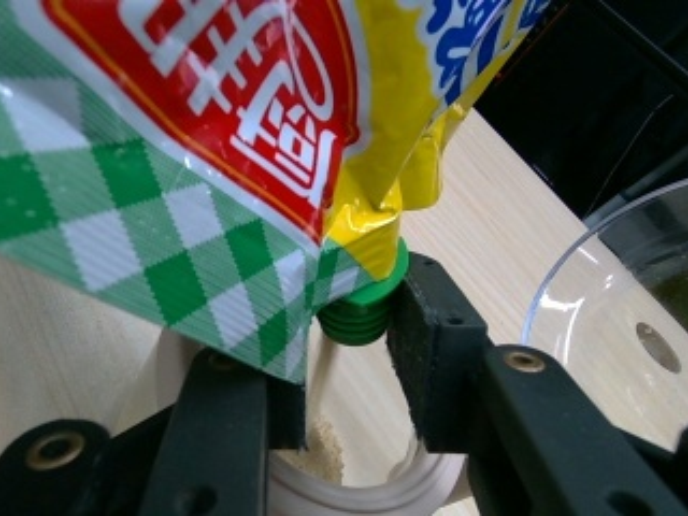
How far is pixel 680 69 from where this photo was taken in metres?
1.016

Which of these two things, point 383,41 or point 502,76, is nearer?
point 383,41

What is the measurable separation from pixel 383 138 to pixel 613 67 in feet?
6.019

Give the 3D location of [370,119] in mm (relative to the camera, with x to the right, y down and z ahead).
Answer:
(4, -24, 81)

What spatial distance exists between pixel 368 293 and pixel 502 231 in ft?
1.142

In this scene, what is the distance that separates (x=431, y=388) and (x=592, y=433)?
2.6 centimetres

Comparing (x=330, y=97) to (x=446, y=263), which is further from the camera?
(x=446, y=263)

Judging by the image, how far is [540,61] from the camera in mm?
1794

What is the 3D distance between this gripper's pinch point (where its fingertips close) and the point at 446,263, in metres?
0.235

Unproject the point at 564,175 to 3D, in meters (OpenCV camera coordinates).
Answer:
(0.839, -0.318, 1.858)

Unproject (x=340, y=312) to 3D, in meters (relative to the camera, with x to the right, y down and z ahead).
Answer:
(-0.001, 0.011, 0.092)

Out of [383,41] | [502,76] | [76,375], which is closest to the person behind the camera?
[383,41]

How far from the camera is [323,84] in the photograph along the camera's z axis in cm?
7.1

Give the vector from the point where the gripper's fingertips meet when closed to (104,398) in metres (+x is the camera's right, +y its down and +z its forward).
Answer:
(-0.087, 0.045, 0.051)

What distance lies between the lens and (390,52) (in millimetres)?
72

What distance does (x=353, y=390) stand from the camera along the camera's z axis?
227mm

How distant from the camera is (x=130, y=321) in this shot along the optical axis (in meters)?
0.187

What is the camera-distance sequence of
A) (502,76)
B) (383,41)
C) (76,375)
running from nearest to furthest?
(383,41) → (76,375) → (502,76)

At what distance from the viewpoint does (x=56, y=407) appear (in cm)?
15.4

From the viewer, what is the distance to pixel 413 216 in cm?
35.3

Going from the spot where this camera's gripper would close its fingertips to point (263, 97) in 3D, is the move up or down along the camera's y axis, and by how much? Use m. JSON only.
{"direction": "up", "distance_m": 0.029}

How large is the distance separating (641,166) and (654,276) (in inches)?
69.55

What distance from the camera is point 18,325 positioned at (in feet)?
0.532

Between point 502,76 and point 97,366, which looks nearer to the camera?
point 97,366

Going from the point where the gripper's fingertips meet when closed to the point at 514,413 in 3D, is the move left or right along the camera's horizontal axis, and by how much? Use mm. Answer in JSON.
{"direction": "right", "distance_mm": 22}

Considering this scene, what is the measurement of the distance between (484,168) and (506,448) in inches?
17.55

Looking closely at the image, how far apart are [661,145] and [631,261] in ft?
5.817
